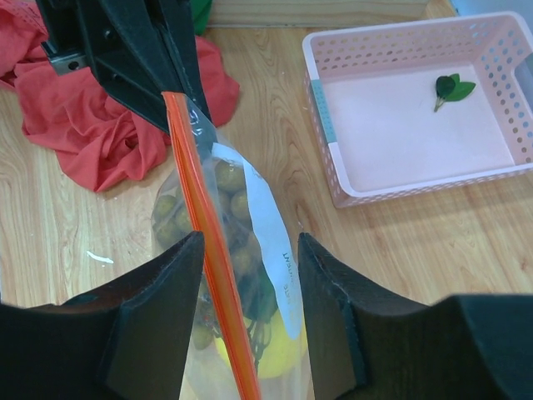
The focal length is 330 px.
Q: Rotate the picture 90 degrees clockwise: which edge, bottom or top, is the pink perforated basket at (387, 147) now closer to?
A: Bottom
Q: Going by the picture, should the pink perforated basket at (387, 147) be shifted left or right to make it more off-centre?
A: Right
